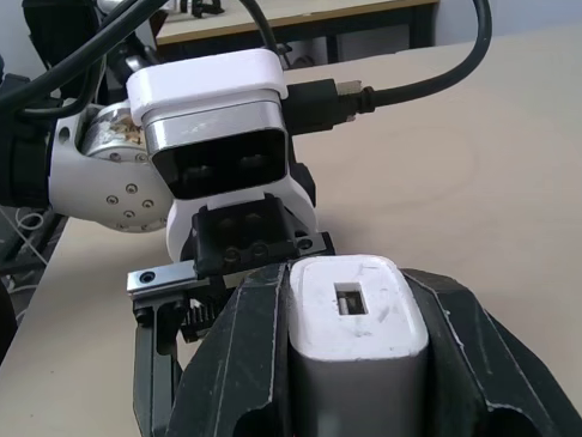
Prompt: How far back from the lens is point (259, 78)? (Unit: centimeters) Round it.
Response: Approximately 14 cm.

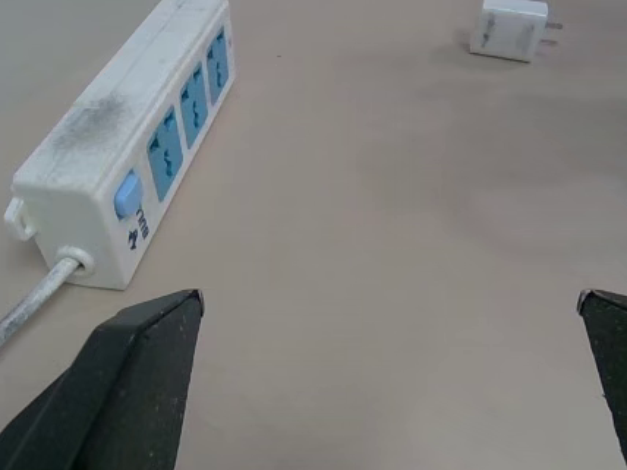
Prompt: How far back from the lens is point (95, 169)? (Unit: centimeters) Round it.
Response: Approximately 22 cm.

